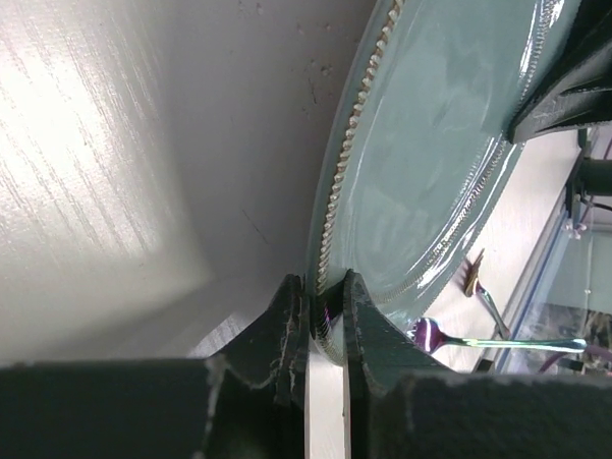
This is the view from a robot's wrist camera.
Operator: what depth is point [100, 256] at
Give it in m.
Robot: Around 0.119 m.
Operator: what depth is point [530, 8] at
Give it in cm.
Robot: 20.4 cm from the camera.
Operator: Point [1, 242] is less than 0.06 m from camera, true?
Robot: No
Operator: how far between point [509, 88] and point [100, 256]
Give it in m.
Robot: 0.208 m or so.
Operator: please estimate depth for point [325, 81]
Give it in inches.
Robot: That's 7.0 in.
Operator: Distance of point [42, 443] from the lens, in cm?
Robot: Approximately 3.1 cm.
